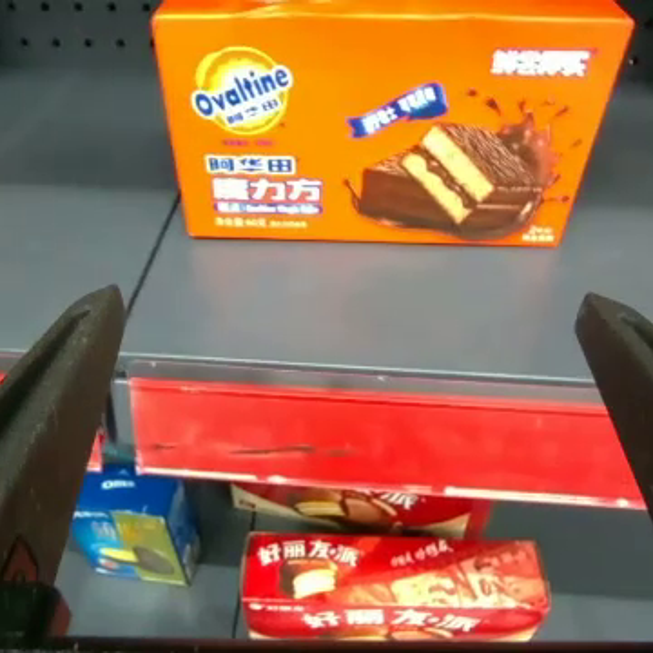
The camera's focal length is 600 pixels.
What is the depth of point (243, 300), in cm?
23.9
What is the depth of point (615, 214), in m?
0.278
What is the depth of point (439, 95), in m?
0.213
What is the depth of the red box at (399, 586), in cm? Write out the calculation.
Physical size ≈ 22.7 cm
Endpoints: (240, 585), (548, 588)
Apparent size = √((548 − 240)² + (588 − 585)²) = 308 px
Depth = focal length × physical size ÷ apparent size = 600 × 22.7 ÷ 308 = 44.2 cm
